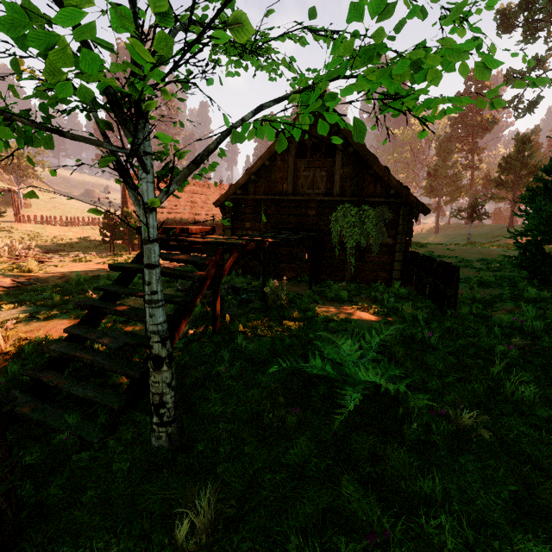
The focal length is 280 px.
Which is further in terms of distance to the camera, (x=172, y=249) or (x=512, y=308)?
(x=512, y=308)

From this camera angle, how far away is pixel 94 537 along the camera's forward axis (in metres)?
1.96

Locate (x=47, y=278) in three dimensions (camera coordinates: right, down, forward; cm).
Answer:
(-865, 8, 1043)

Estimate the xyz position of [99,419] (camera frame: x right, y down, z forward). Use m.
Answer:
(-2.00, 1.63, 3.13)

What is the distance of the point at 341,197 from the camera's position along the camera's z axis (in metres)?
12.1

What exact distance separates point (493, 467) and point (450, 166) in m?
50.7

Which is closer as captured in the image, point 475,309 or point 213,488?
point 213,488

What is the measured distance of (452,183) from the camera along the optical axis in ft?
143

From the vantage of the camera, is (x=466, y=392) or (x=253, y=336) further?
(x=253, y=336)

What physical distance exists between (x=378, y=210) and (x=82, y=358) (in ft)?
36.1

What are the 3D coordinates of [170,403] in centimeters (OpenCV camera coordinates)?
(-100, 121, 262)

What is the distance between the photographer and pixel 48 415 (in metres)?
3.07

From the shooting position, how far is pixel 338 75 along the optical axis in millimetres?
2086

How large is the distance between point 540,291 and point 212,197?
100 ft

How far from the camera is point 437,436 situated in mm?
2594

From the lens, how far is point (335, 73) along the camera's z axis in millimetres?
1980

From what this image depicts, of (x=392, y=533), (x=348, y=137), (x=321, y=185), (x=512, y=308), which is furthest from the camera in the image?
(x=321, y=185)

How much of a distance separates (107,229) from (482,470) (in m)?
26.2

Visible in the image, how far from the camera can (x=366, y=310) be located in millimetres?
7227

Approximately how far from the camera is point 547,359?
4.43 m

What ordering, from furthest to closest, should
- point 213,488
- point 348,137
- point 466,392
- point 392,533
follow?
point 348,137, point 466,392, point 213,488, point 392,533

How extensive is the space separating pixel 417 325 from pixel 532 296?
5373 millimetres

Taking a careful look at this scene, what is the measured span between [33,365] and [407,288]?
397 inches
